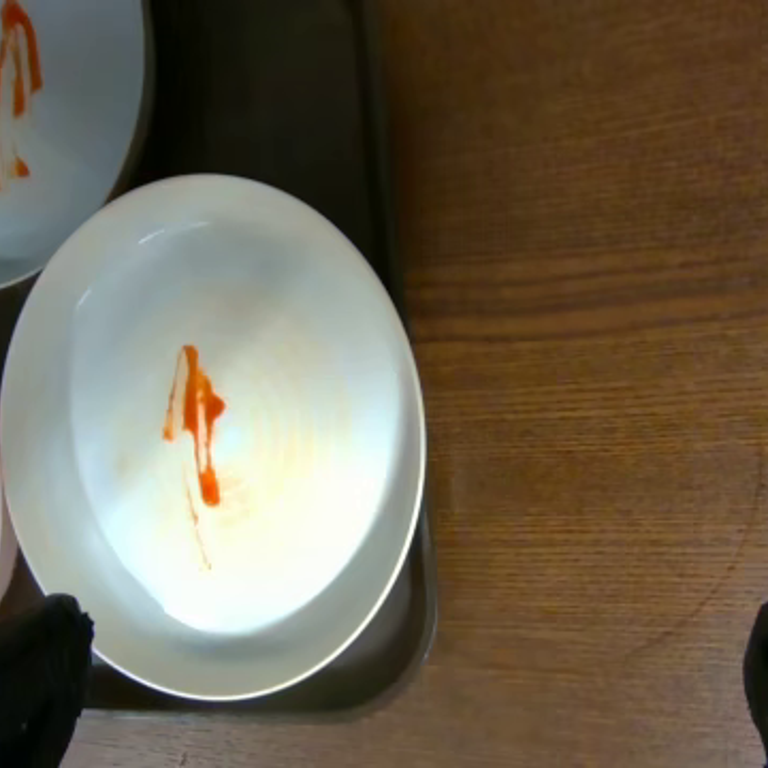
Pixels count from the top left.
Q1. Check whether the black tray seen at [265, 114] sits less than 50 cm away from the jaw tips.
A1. yes

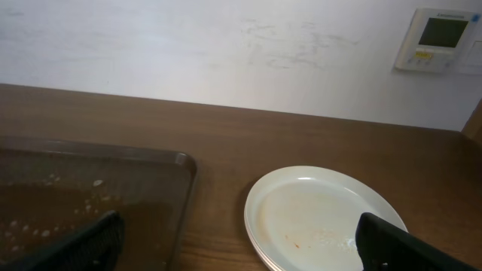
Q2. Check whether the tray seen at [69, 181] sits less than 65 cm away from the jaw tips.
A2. yes

